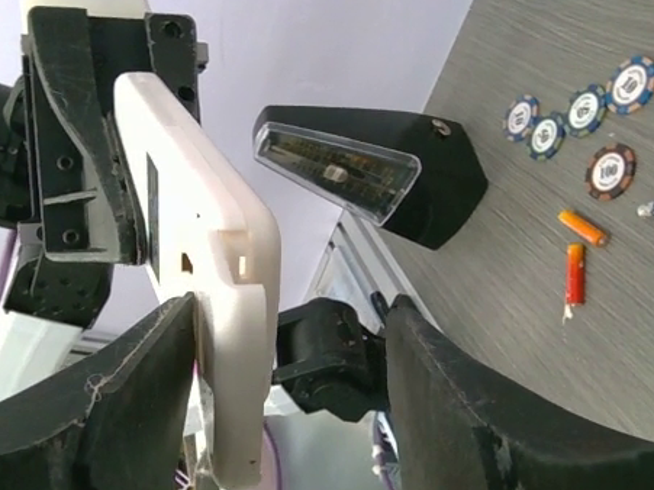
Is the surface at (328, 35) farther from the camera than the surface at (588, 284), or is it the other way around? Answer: surface at (328, 35)
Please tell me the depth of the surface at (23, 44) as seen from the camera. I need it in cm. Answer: 24.8
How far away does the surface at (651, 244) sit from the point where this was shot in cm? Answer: 39.6
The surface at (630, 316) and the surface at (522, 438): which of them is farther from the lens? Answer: surface at (630, 316)
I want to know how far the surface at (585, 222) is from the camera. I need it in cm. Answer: 43.9
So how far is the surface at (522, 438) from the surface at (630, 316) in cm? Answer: 37.2
